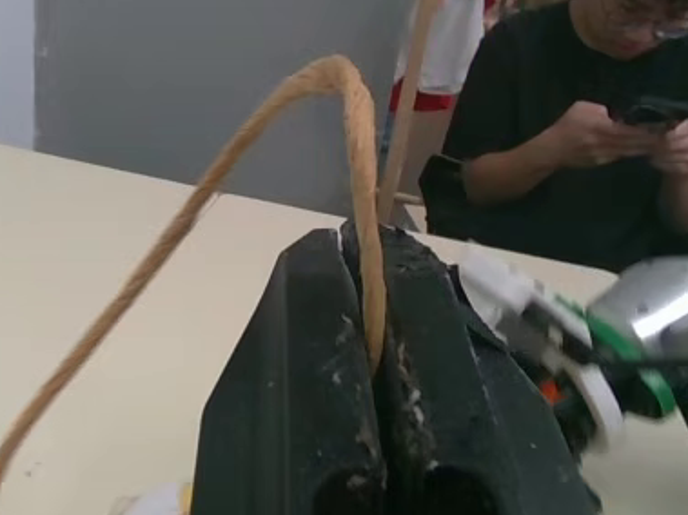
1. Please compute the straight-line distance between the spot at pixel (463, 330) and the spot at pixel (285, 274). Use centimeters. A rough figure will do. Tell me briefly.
About 2 cm, straight-line.
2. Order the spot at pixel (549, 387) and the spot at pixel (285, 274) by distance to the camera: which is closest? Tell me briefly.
The spot at pixel (285, 274) is closest.
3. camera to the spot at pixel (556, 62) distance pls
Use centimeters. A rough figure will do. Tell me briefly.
Around 100 cm.
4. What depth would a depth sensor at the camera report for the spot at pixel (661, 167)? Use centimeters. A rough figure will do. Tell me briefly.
94 cm or so.
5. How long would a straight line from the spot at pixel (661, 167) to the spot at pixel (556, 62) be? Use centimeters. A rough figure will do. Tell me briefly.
20 cm or so.
